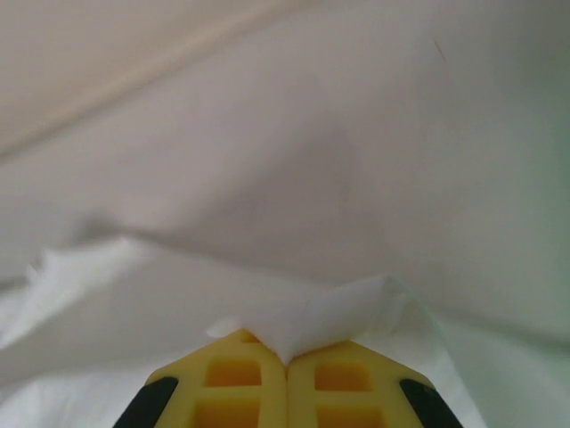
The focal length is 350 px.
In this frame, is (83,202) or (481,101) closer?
(481,101)

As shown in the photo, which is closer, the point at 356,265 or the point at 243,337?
the point at 243,337

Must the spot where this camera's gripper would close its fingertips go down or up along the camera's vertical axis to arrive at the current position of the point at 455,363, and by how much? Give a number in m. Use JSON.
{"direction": "down", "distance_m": 0.062}

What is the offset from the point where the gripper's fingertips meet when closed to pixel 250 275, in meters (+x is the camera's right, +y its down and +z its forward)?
(-0.028, 0.016, 0.190)

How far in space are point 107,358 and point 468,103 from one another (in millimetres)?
369

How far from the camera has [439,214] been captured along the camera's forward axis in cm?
24.2

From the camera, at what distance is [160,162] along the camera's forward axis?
0.339 metres

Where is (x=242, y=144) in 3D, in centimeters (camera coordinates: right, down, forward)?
(-3.6, -6.1, 31.0)

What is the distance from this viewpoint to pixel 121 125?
14.52 inches

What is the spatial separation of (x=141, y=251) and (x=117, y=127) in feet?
0.465

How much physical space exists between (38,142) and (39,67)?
107mm

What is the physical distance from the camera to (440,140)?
0.251 metres

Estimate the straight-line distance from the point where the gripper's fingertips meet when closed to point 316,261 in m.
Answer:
0.174

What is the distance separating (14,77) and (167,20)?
17.1 centimetres

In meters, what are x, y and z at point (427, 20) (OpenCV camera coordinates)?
(0.112, -0.152, 0.271)

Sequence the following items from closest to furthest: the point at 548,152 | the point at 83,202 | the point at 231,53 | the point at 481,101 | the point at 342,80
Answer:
the point at 548,152 → the point at 481,101 → the point at 342,80 → the point at 231,53 → the point at 83,202

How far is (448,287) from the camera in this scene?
23.2cm

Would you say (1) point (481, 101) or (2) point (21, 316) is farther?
(2) point (21, 316)

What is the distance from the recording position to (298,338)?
0.078m

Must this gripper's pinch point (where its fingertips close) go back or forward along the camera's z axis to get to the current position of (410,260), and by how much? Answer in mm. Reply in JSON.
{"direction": "forward", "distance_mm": 149}

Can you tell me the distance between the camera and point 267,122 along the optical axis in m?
0.305

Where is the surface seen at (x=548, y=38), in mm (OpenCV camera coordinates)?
(181, -120, 238)

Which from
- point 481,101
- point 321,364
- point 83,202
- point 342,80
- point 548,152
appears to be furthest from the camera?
point 83,202

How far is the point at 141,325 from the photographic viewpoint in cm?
31.3

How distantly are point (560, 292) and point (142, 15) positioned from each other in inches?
15.14

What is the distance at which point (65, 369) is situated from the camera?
0.333 metres

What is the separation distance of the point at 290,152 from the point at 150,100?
172 millimetres
